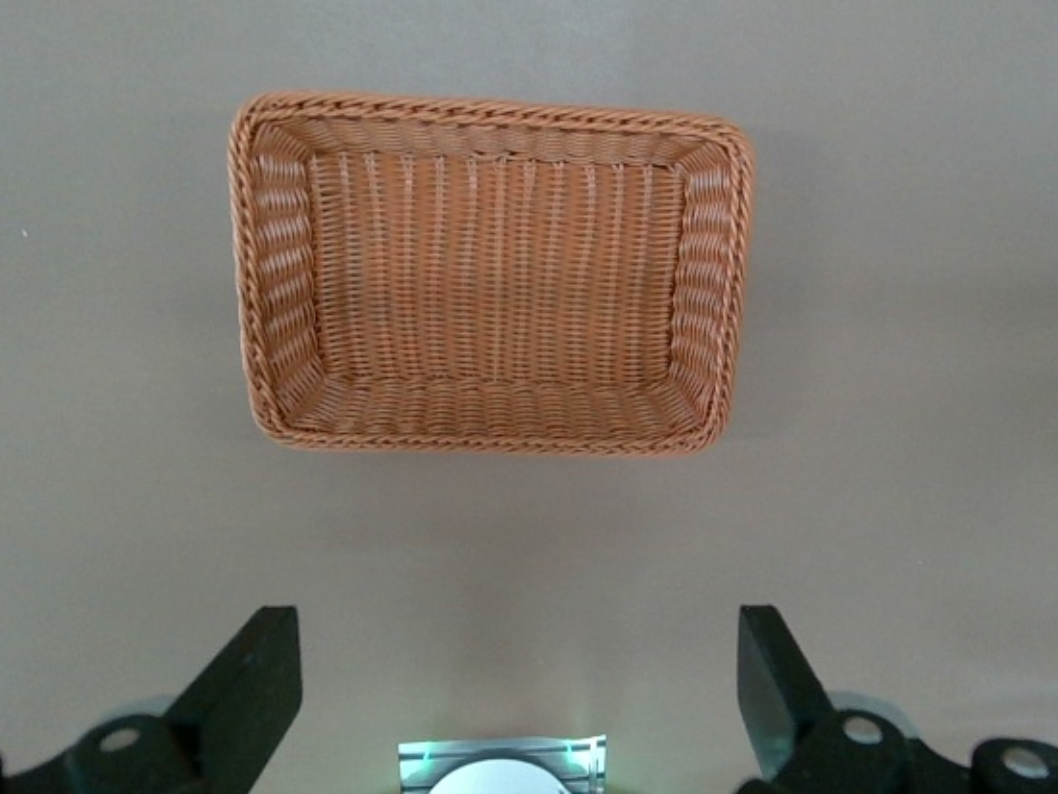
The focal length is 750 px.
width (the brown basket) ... 0.24m.
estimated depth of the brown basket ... 0.56m.
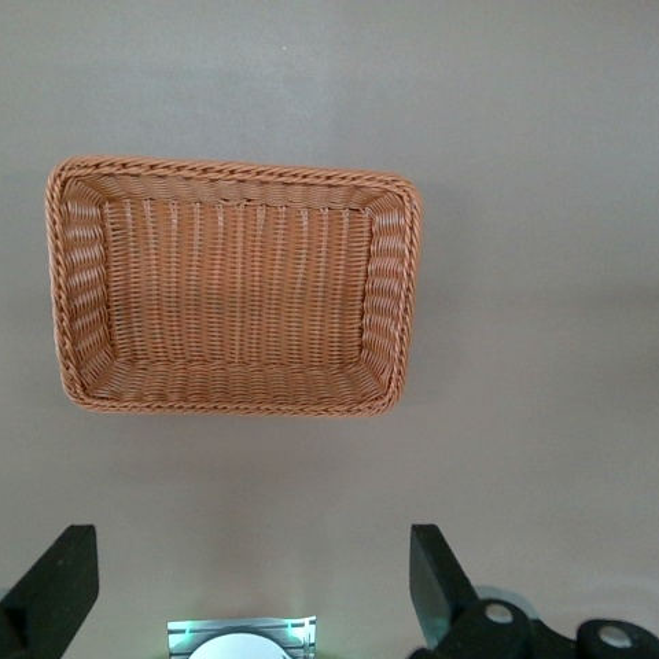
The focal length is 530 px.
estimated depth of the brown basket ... 0.56m.
